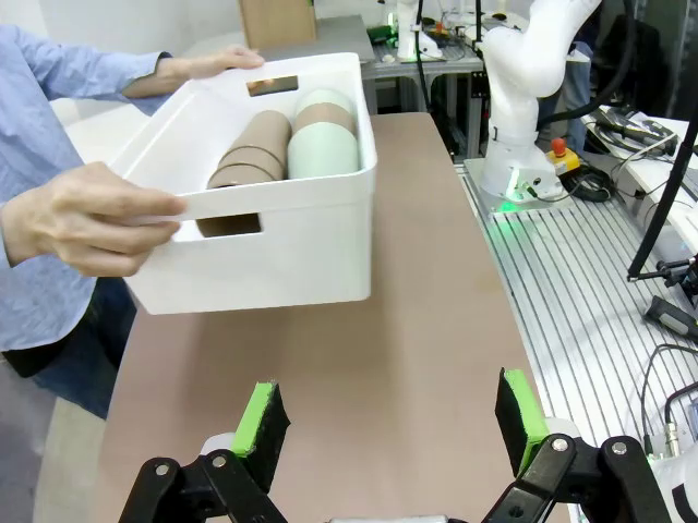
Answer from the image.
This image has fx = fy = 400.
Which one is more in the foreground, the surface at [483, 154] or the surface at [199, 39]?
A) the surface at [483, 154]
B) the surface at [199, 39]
A
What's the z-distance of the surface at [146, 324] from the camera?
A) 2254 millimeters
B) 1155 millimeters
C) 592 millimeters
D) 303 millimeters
C
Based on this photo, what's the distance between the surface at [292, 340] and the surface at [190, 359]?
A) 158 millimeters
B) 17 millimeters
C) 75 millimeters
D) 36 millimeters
A
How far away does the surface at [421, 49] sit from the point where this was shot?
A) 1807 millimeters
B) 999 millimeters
A
